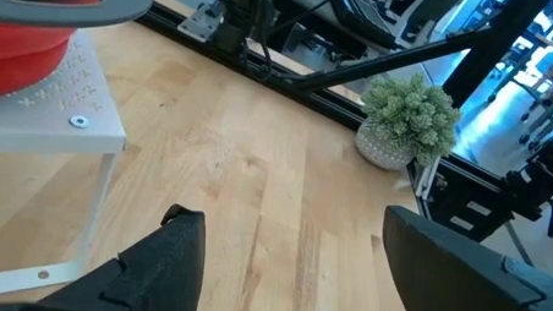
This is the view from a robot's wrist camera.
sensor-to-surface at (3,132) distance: 16.8 centimeters
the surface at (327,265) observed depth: 40.6 centimeters
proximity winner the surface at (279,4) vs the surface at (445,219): the surface at (445,219)
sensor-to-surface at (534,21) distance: 57.6 centimeters
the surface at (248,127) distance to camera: 53.8 centimeters
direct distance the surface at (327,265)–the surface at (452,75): 39.8 centimeters
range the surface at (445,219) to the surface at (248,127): 44.2 centimeters
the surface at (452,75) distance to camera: 63.3 centimeters
